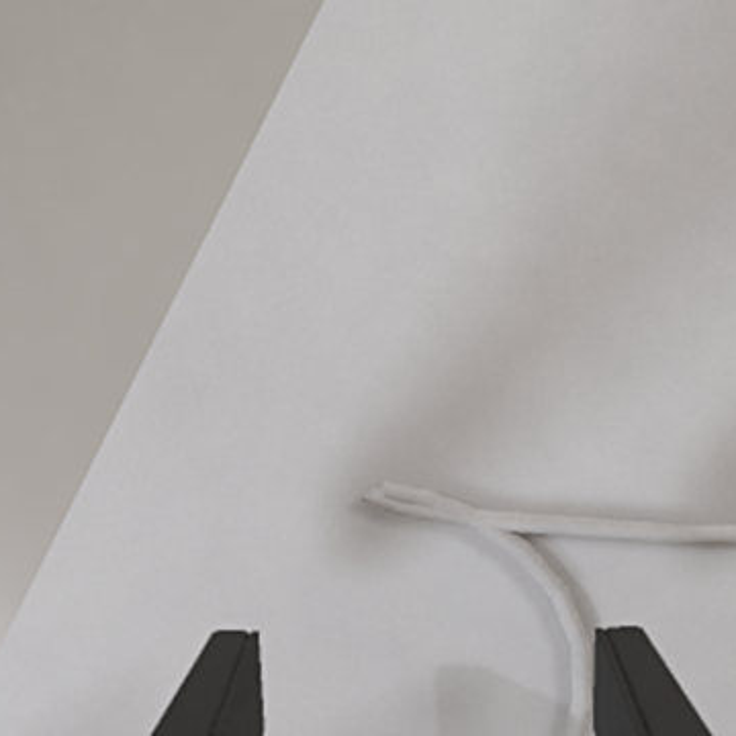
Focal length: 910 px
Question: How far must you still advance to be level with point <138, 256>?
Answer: Close to 1.9 cm.

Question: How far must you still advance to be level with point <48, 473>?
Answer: Close to 2.0 cm.

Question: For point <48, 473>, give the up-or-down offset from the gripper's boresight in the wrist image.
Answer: Just 2.4 cm up.

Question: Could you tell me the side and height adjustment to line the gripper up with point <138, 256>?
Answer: Approximately 4.4 cm to the left and 5.9 cm up.

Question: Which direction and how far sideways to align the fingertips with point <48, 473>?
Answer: 6.1 cm to the left, approximately.

